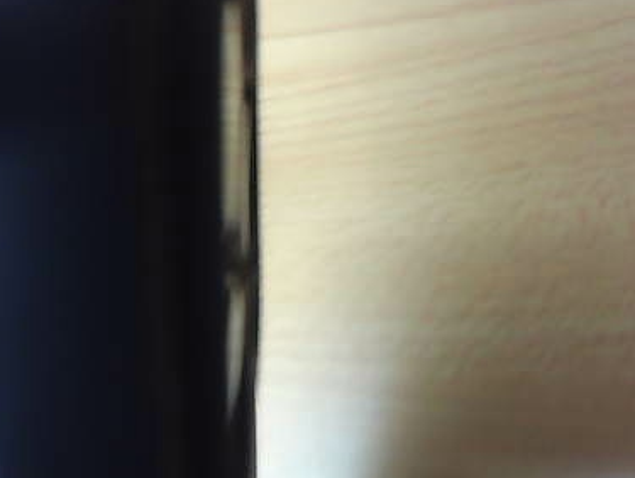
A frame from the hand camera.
Say whether the surface at <324, 229> is located less than 30cm from the camera that shot this. Return a boolean. True
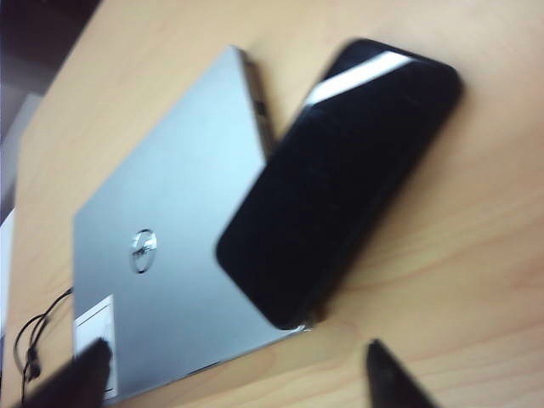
Say whether the surface at <312, 139> is located less than 10cm from the camera that shot this. Return a boolean. False
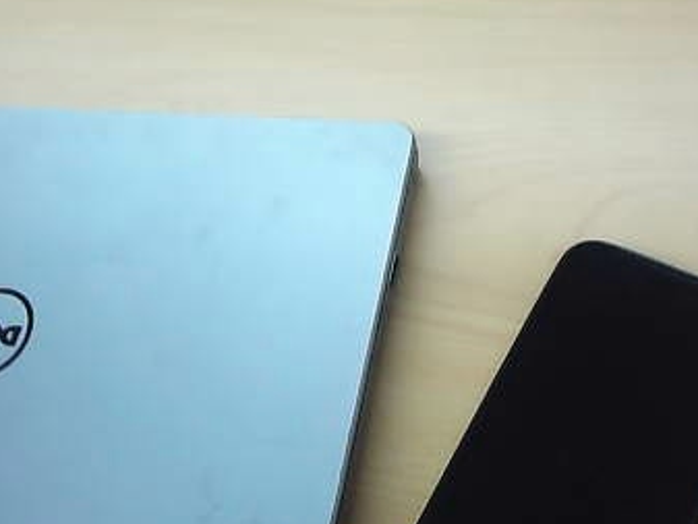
Say whether the surface at <554, 112> is located less than 18cm from the camera that shot this. Return a boolean. False
